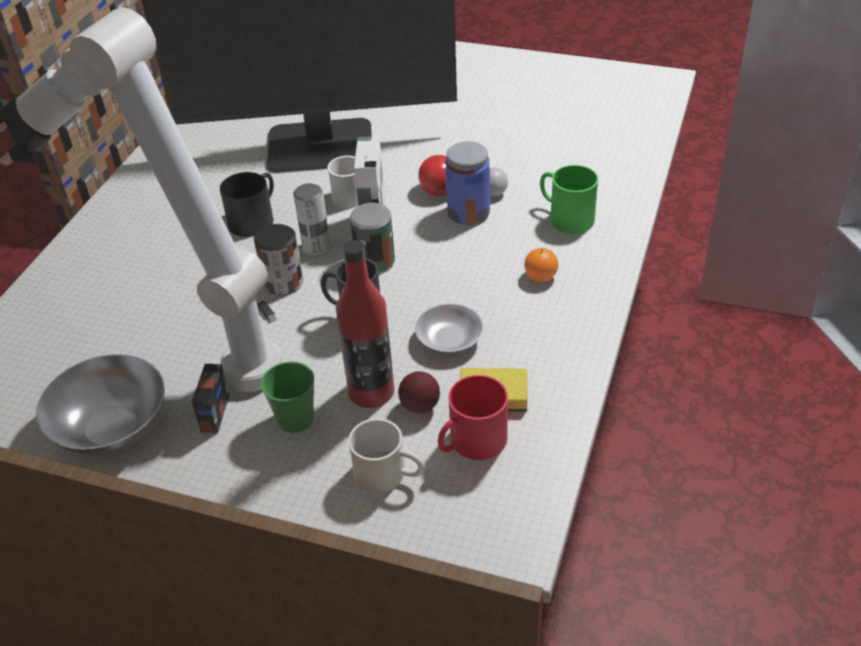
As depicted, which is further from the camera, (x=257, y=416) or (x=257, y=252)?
(x=257, y=252)

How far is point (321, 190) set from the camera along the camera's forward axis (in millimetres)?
1844

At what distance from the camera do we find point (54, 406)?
162.2cm

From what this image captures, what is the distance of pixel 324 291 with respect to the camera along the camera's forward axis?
176.9 centimetres

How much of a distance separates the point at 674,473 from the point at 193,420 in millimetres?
1184

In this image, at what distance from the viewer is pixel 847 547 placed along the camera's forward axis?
218.8cm

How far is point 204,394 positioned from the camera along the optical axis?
5.179 feet

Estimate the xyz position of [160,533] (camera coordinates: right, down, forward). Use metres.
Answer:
(-0.358, 0.279, 1.370)

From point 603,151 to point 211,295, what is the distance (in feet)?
3.08

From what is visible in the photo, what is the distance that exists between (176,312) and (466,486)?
64.1cm

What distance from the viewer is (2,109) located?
5.247ft

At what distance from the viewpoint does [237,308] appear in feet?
5.05

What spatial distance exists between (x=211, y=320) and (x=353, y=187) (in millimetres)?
391

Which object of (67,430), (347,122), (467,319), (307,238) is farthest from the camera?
(347,122)

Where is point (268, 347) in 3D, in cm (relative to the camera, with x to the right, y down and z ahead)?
(-26.6, 4.1, 170.0)

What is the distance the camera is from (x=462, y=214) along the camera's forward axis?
6.374 feet

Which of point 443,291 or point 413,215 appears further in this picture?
point 413,215
